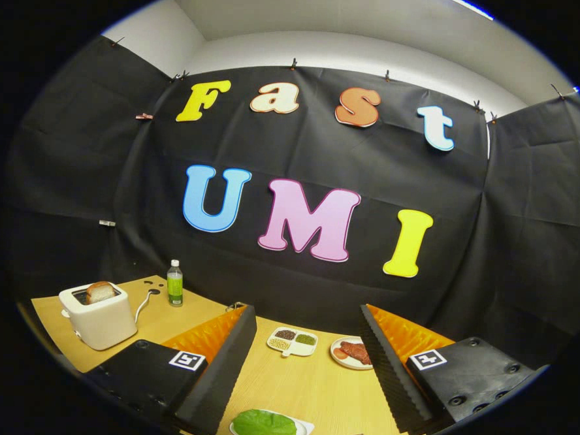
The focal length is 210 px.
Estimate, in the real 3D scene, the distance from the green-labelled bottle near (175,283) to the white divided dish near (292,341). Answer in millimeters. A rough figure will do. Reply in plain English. It comes to 485 mm.
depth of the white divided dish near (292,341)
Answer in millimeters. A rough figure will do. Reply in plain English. The white divided dish near (292,341) sits about 577 mm away.
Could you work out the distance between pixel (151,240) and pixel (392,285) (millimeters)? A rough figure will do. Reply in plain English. Straight line: 1178 mm.
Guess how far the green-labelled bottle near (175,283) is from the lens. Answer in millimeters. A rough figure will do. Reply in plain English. 691 mm.
